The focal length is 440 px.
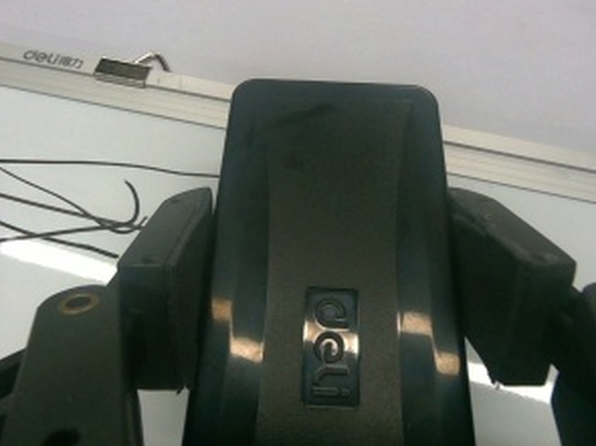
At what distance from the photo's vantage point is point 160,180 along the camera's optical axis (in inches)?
5.41

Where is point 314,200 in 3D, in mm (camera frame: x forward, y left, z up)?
(84, -3, 4)

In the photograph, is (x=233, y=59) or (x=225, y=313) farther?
(x=233, y=59)

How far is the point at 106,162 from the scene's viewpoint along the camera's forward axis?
0.140 meters

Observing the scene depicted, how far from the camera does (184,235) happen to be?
0.250 feet

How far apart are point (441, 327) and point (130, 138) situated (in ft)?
0.376

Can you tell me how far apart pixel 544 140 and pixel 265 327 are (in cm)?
13.1

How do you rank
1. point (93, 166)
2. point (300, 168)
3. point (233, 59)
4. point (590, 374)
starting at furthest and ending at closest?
point (233, 59) > point (93, 166) > point (300, 168) > point (590, 374)

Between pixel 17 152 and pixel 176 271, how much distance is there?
10.7 cm

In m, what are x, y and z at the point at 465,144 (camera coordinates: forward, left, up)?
(0.142, -0.054, 0.025)

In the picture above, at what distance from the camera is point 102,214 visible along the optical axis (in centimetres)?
13.2

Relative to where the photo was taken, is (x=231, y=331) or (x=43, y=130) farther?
(x=43, y=130)

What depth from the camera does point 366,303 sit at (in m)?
0.076

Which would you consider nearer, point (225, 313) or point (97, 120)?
point (225, 313)

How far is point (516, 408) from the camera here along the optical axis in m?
0.112

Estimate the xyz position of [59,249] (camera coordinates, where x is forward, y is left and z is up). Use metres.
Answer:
(0.128, 0.070, -0.008)

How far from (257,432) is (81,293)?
0.117 ft

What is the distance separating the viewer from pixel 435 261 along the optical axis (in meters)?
0.080

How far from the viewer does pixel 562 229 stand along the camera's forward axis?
133 mm

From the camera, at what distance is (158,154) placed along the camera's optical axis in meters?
0.141

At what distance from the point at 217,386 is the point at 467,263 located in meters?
0.050

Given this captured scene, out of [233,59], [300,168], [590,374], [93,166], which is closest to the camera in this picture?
[590,374]

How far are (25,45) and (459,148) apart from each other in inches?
6.61
